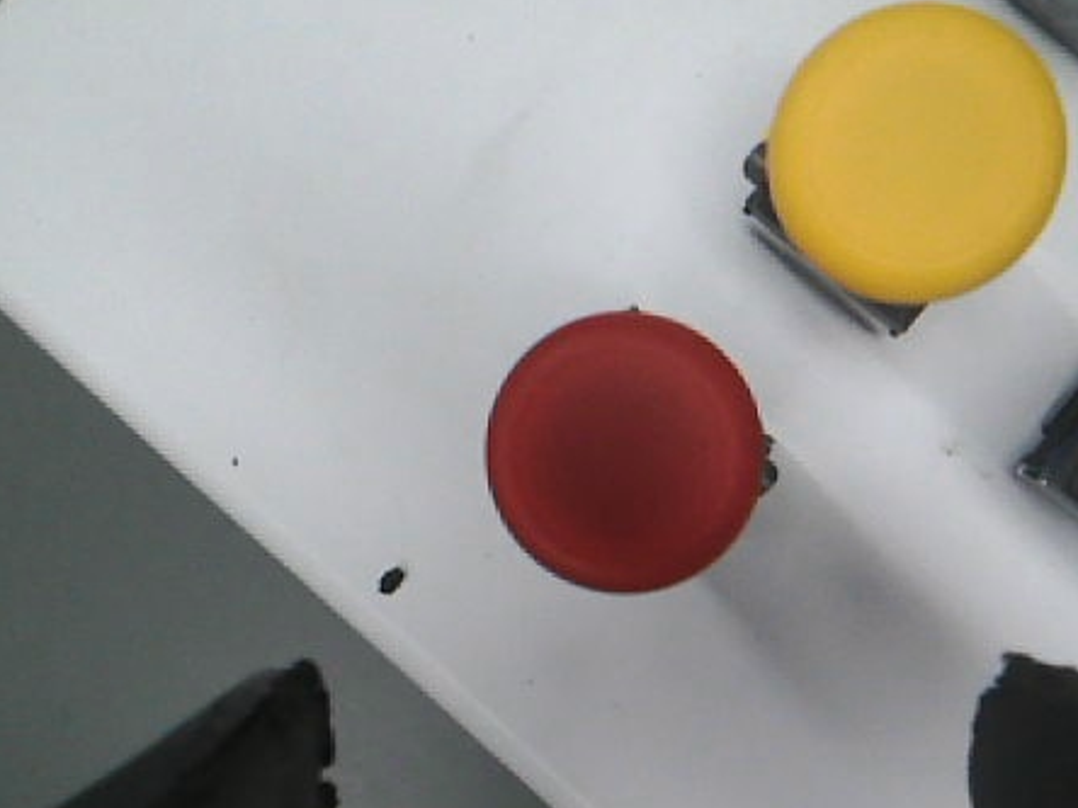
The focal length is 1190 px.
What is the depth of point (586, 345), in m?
0.161
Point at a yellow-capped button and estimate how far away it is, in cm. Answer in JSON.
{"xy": [921, 137], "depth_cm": 15.4}
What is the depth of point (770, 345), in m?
0.233
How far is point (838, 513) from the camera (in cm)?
23.4
